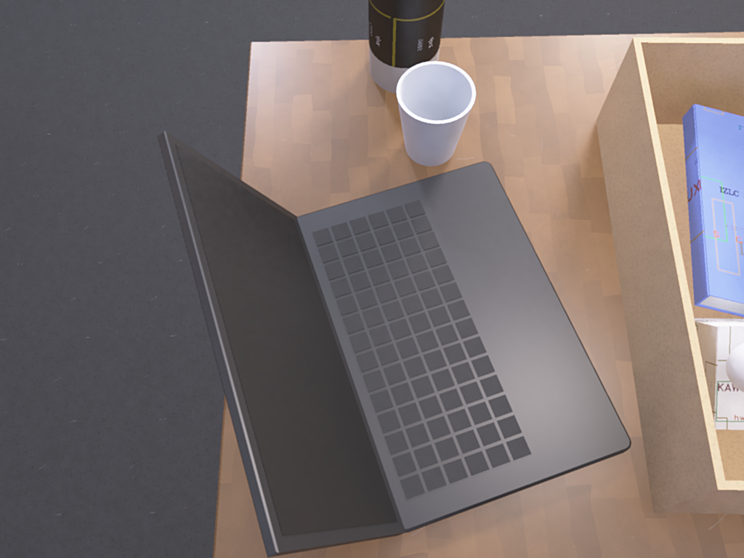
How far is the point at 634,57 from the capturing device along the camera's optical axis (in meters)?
0.631

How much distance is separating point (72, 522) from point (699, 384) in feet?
3.550

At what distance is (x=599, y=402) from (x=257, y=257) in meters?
0.316

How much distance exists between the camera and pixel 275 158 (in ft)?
2.381

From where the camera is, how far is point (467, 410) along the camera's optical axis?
597mm

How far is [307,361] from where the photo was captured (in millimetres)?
544

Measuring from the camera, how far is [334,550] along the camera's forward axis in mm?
561

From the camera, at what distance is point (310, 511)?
1.446 ft

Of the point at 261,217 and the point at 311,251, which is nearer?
the point at 261,217

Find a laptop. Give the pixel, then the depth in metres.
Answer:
[386,352], 0.619 metres

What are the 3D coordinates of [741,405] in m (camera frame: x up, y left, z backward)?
(-0.098, -0.287, -0.540)

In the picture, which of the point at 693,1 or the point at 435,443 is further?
the point at 693,1

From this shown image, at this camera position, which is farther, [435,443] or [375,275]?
[375,275]

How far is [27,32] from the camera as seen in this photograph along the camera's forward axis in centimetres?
168.3

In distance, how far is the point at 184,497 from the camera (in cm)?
121.3

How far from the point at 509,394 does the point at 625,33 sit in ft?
4.461

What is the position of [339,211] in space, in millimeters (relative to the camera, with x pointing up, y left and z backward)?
(66, 32, -683)

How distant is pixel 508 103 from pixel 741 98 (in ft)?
0.753
